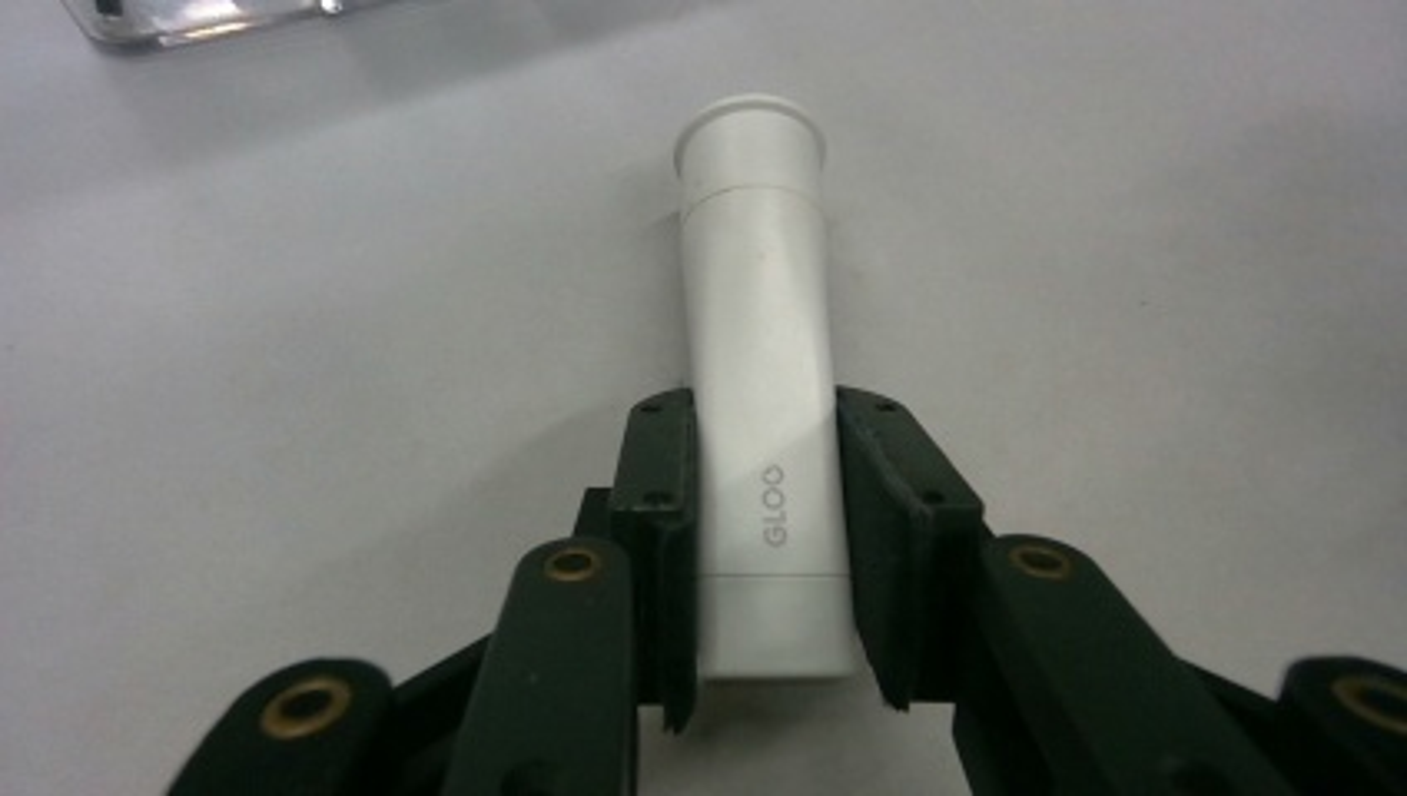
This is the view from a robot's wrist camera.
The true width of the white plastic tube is 1.6 centimetres.
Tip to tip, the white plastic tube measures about 7.5 centimetres.
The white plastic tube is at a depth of 9.7 centimetres.
